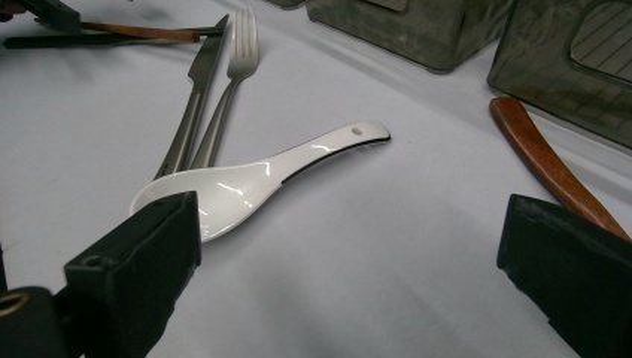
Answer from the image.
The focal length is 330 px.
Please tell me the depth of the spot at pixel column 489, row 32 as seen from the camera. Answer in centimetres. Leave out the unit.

21.7

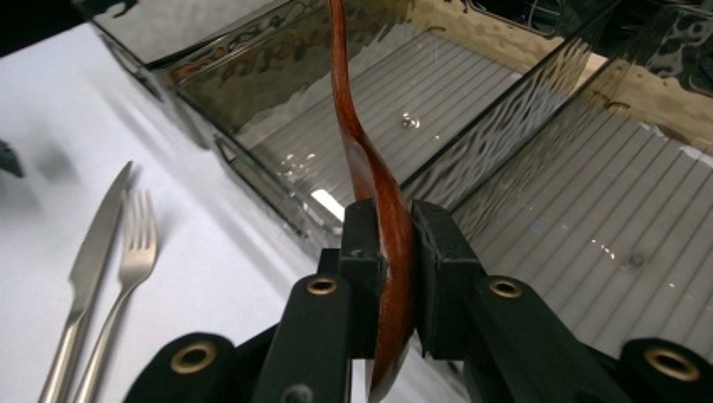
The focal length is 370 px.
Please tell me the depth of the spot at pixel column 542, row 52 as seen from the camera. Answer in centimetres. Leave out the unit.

30.0

